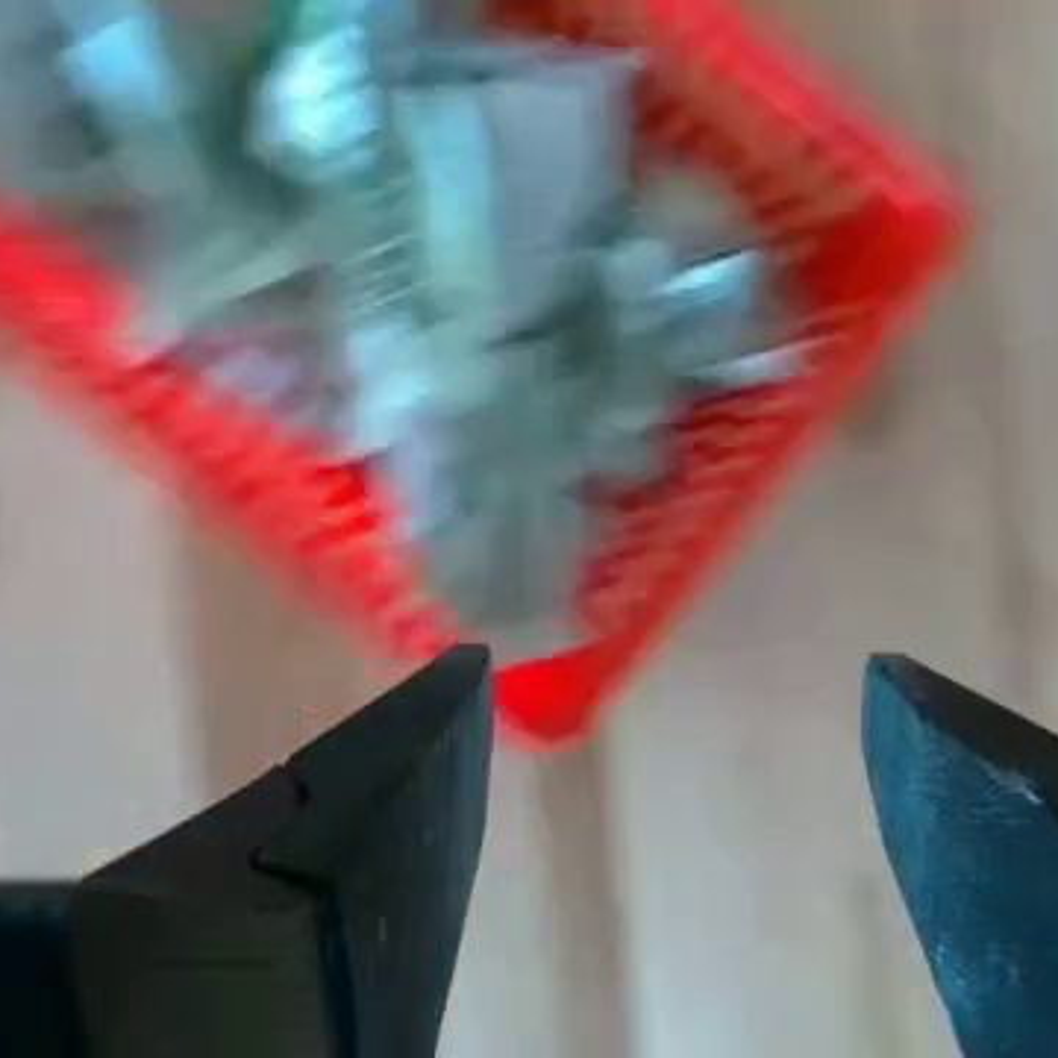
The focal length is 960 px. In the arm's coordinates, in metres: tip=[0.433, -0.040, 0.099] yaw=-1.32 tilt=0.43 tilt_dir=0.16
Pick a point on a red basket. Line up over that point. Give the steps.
Red basket: pixel (856, 210)
Spot straight below the gripper: (636, 664)
Error right in the image ~ 0.036 m
Error up in the image ~ 0.082 m
Image right, in the arm's axes = (cos(yaw), sin(yaw)) = (cos(-1.32), sin(-1.32)) = (0.248, -0.969)
Image up, in the arm's axes = (-sin(yaw), cos(yaw)) = (0.969, 0.248)
Move = error right * image right + error up * image up = 0.036 * (0.248, -0.969) + 0.082 * (0.969, 0.248) = (0.088, -0.015) m
New position = tip + move = (0.433, -0.040) + (0.088, -0.015) = (0.521, -0.055) m
Length of the move = sqrt(0.088**2 + (-0.015)**2) = 0.089 m
Lined up to begin with (within 0.02 m)? 0.089 >= 0.02, so no
